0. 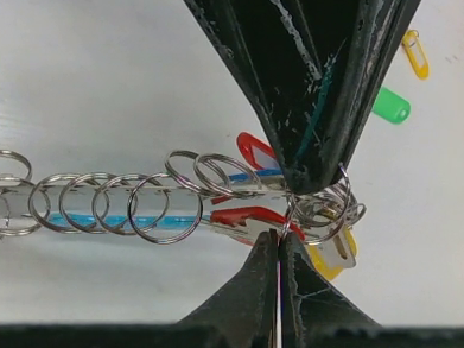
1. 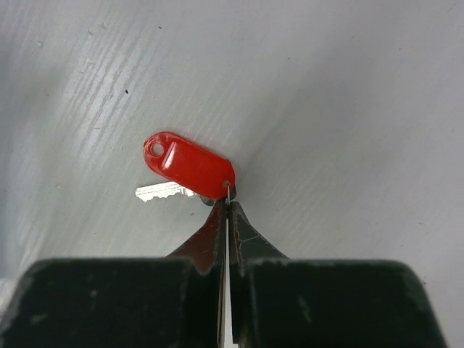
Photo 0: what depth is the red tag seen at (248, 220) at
158 mm
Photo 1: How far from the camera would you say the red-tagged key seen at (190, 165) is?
142 mm
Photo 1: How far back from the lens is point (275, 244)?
166 mm
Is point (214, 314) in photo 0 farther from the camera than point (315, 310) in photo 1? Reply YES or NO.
YES
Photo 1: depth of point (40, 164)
140 mm
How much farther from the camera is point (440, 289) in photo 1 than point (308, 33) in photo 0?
75 mm
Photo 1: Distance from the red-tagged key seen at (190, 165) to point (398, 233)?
133 mm
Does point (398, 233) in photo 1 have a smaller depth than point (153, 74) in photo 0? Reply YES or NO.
YES
